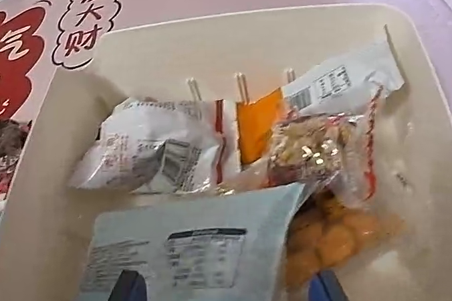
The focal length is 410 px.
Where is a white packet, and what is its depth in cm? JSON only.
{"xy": [152, 146], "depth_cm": 25.7}
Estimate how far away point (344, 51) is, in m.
0.27
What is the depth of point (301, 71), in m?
0.29
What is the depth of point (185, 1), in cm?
44.0
